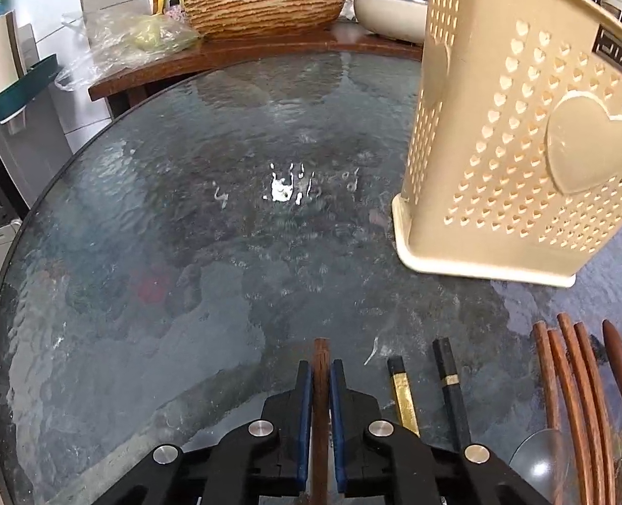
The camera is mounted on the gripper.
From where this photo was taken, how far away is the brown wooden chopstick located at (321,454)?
9.9 cm
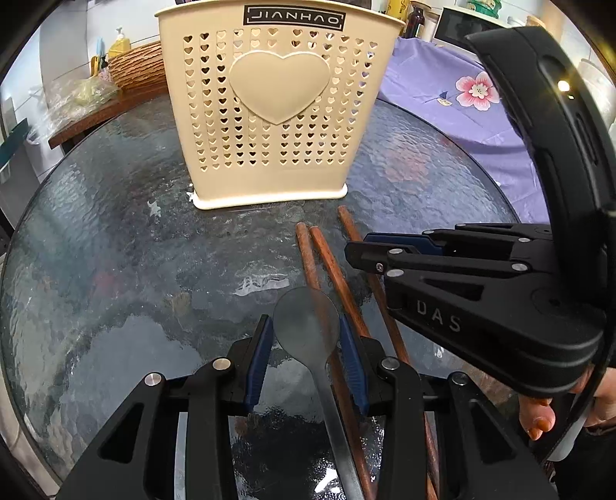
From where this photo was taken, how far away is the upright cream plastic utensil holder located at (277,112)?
12.3 cm
